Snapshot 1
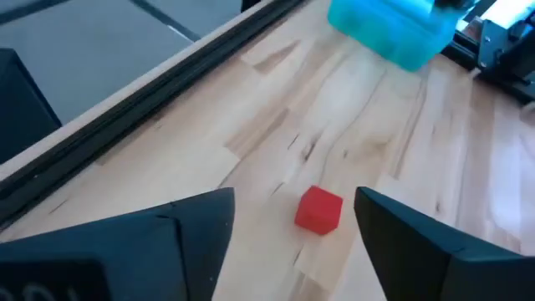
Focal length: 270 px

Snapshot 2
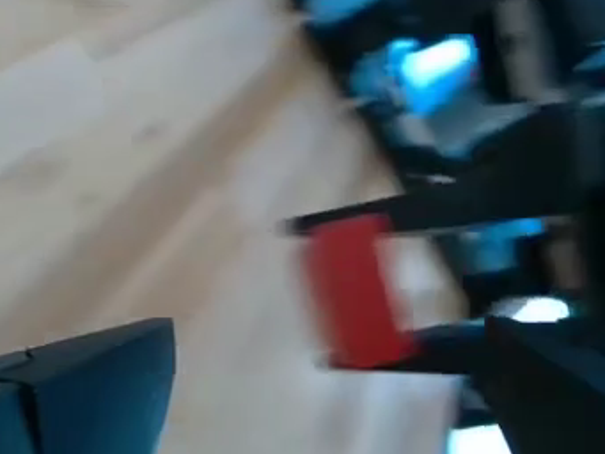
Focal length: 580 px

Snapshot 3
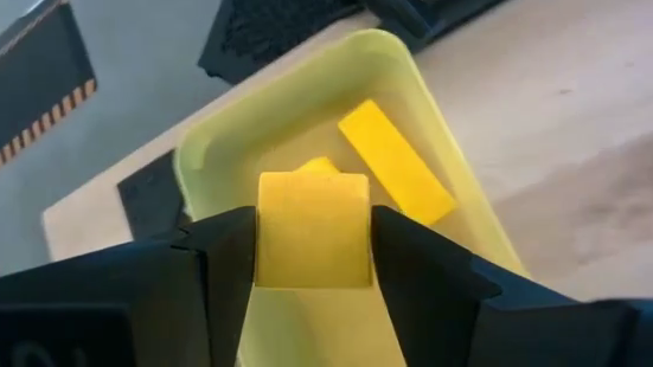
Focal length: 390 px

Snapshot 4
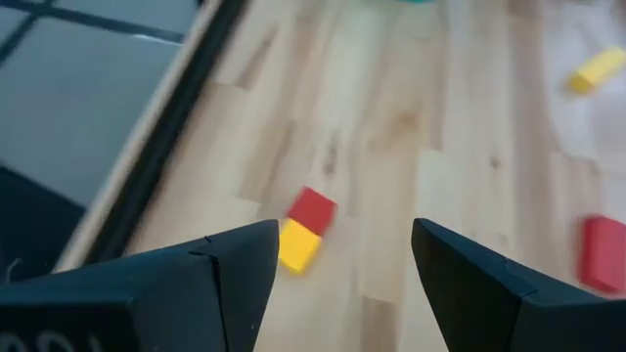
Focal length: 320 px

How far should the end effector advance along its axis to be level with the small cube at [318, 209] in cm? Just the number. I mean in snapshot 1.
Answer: 10.6
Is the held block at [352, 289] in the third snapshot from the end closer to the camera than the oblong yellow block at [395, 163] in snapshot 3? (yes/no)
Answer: Yes.
